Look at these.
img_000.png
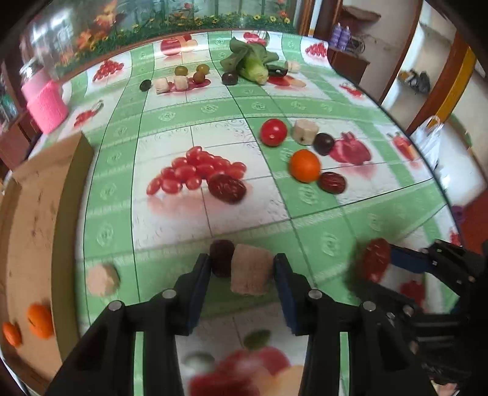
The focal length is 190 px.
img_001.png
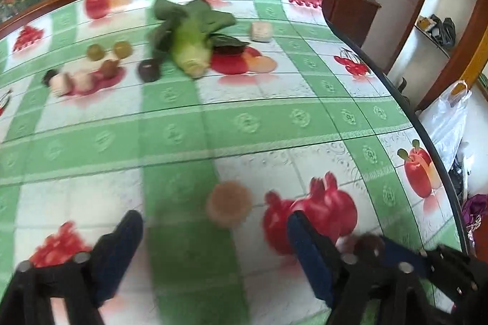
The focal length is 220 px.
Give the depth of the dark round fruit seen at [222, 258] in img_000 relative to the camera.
The depth is 115 millimetres.
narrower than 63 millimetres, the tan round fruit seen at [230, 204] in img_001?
yes
